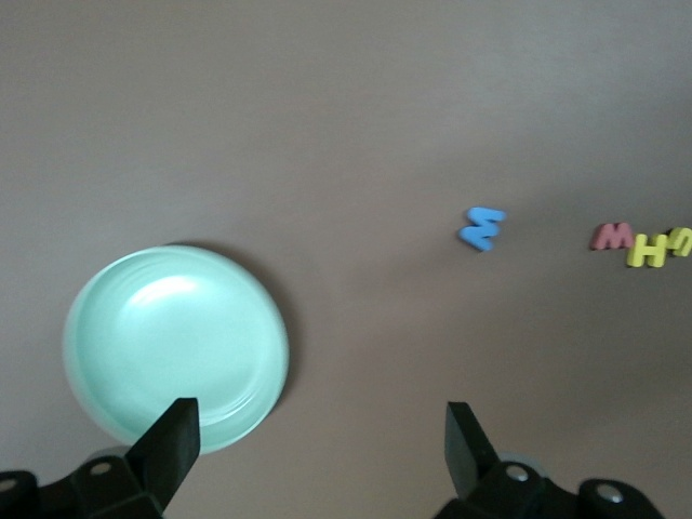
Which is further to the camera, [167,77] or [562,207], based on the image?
[562,207]

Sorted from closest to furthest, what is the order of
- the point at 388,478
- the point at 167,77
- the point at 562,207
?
the point at 167,77 < the point at 562,207 < the point at 388,478

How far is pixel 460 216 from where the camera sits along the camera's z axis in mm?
392

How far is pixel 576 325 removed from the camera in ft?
1.348

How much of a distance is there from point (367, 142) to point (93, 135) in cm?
24.7

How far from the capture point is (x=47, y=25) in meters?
0.359

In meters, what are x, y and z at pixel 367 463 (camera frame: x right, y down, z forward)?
(0.018, 0.206, 0.432)

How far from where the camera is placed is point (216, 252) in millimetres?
394

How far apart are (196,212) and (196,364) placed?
0.484ft

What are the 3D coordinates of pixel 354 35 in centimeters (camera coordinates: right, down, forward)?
(0.4, -20.0, 36.4)

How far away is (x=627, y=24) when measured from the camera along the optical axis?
365 millimetres

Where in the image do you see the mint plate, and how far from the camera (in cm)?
(176, 344), 40.3 cm

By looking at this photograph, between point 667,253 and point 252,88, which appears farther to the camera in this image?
point 667,253

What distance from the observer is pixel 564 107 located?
1.234ft

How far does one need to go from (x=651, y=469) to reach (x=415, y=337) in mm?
293

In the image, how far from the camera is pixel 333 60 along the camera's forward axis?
1.203 ft

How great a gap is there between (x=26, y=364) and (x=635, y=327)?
605 mm

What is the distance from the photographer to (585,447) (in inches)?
17.04
